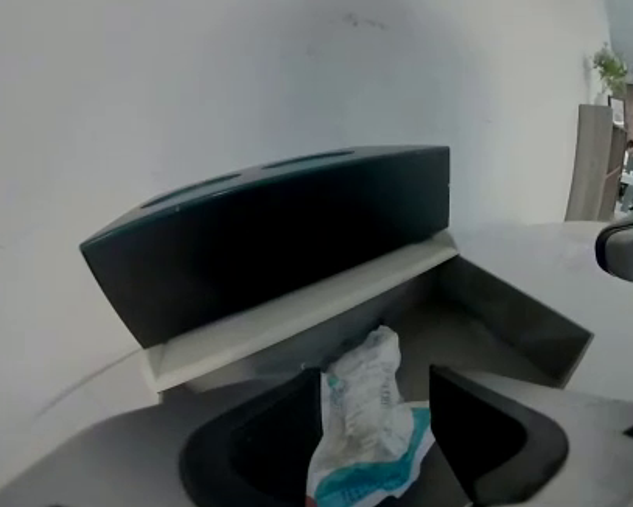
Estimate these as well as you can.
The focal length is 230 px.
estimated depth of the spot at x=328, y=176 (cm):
13
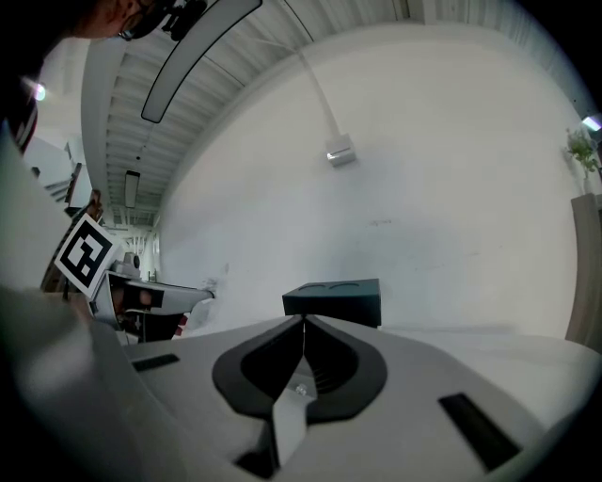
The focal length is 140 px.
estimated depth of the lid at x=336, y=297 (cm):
29
